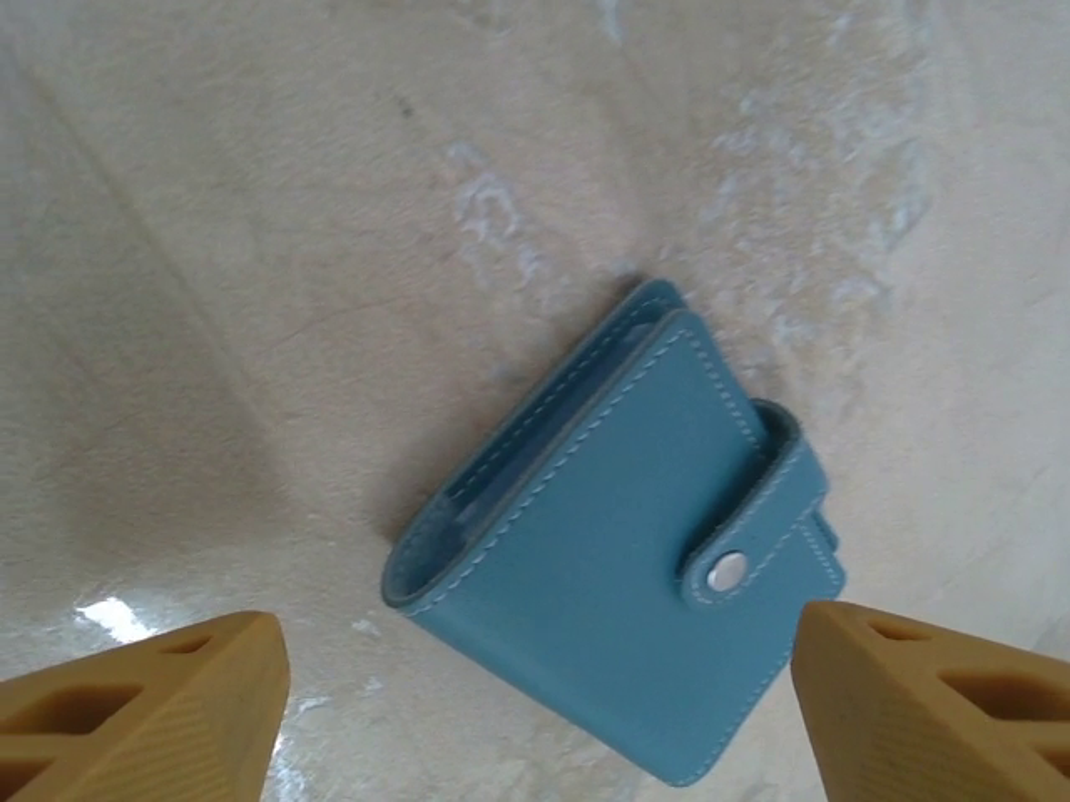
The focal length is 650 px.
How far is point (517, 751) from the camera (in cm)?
15.8
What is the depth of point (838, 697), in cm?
8.3
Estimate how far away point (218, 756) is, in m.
0.077
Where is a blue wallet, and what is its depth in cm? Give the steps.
Location: (626, 555)
Endpoints: (526, 692), (743, 395)
Span in pixels = √((743 - 526)² + (692 - 395)²) = 368 px
True span ≈ 7.3 cm
Depth = focal length · true span / span in pixels = 650 · 7.3 / 368 = 12.9 cm
